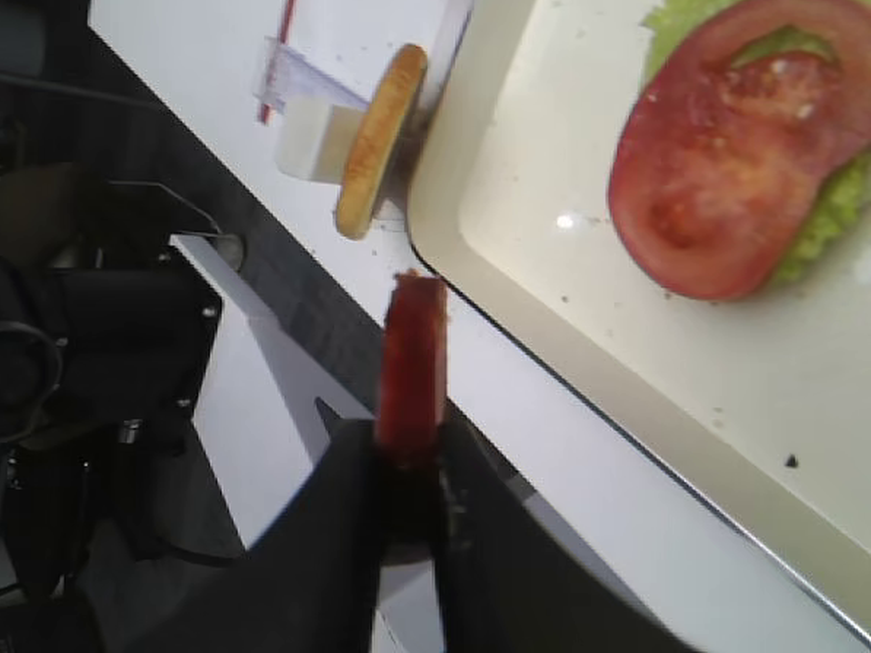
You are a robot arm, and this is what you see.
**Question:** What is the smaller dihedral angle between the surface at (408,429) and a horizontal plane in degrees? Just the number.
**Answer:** 57

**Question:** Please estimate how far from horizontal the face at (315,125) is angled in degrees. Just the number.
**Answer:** 52

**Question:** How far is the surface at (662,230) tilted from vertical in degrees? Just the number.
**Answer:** 82

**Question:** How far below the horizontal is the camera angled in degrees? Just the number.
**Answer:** 44

